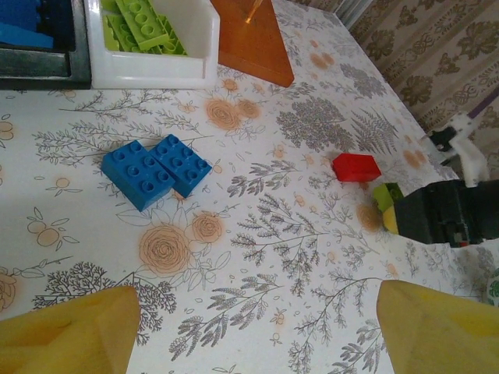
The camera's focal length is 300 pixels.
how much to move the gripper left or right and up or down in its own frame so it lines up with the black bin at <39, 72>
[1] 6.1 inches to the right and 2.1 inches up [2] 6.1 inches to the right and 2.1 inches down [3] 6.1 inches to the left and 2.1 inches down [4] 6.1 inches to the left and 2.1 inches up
[4] 6.1 inches to the left and 2.1 inches up
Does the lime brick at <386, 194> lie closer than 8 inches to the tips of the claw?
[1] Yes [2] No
[2] No
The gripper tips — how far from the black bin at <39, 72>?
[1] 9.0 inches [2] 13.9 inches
[1] 9.0 inches
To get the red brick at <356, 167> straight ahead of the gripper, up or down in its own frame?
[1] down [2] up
[1] down
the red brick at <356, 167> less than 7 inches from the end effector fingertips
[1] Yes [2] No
[2] No
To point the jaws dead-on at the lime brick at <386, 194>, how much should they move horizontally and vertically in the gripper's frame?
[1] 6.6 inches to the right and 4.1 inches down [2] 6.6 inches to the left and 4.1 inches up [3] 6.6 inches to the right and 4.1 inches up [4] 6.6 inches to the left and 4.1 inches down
[1] 6.6 inches to the right and 4.1 inches down
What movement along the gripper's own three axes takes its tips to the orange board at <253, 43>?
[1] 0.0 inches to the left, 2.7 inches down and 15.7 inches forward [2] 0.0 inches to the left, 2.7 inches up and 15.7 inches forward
[2] 0.0 inches to the left, 2.7 inches up and 15.7 inches forward
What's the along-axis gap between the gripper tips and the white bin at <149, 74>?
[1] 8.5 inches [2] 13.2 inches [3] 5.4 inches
[1] 8.5 inches
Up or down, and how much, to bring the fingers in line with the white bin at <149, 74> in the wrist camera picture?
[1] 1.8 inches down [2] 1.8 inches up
[2] 1.8 inches up
